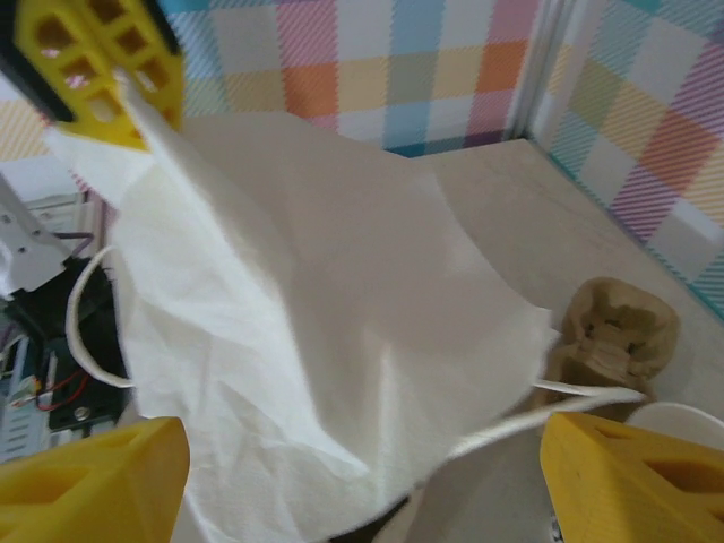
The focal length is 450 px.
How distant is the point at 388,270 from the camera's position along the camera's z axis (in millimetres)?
177

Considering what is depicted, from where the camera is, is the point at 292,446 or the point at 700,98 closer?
the point at 292,446

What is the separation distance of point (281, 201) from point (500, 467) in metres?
0.384

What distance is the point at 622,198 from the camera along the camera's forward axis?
2.316 ft

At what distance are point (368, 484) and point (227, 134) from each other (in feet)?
0.511

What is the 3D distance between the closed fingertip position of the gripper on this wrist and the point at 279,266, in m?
0.075

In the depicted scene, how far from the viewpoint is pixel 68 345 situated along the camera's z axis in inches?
18.21

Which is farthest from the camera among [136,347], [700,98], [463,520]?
[700,98]

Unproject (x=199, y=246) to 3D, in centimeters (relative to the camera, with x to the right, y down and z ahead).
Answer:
(-6.4, -1.1, 18.2)

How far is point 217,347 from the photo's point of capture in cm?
18.3

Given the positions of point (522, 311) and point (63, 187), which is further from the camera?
point (63, 187)

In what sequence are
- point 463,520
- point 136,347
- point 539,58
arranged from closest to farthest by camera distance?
point 136,347 → point 463,520 → point 539,58

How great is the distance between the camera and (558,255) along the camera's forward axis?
643 millimetres

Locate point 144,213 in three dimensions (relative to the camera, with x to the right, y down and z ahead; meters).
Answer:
(-0.091, -0.026, 0.190)

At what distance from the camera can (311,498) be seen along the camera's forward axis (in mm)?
157

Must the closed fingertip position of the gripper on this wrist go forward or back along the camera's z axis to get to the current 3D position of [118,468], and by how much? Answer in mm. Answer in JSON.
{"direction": "back", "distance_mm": 24}

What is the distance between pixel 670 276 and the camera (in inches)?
24.47

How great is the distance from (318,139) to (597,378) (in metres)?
0.396

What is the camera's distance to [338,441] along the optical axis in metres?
0.153

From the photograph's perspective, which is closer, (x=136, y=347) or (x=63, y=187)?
(x=136, y=347)

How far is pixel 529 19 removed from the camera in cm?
74.3

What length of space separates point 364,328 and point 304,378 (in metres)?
0.030

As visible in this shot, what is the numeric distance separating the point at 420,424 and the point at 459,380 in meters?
0.021

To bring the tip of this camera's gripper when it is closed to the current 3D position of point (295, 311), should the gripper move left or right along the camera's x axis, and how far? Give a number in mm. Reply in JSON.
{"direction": "left", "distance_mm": 22}

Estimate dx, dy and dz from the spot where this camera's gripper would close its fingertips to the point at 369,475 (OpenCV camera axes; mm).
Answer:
(3, 35, 61)

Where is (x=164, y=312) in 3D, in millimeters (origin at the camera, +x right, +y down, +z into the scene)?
(-82, 17, 189)
